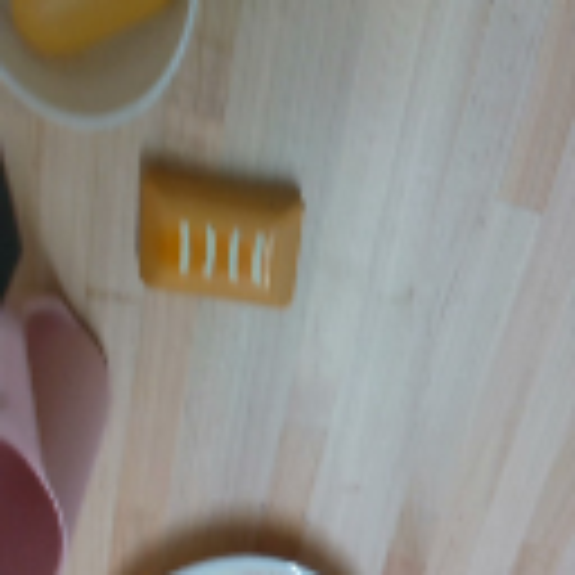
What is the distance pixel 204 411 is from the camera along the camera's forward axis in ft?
1.197

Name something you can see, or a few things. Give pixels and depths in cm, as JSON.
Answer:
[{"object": "bowl", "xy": [92, 74], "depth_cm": 29.4}, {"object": "bread", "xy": [222, 231], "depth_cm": 31.2}, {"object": "cup", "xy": [56, 437], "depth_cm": 27.8}]

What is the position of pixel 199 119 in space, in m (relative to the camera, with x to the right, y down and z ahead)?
(-0.050, -0.070, 0.313)

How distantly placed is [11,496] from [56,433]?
5.7cm

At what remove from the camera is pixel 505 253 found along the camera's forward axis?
0.336 meters

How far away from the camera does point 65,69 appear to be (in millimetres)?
294

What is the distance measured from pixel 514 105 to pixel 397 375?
0.140m

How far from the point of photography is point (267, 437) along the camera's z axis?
1.221 ft

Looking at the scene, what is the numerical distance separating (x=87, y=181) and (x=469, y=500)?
294 millimetres

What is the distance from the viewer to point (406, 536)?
1.299ft

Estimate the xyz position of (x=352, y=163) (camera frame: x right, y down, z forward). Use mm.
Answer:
(37, -53, 322)

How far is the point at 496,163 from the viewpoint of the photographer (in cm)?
32.1

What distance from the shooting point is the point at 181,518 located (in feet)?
1.274

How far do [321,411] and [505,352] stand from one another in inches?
4.74

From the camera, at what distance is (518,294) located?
1.124 feet
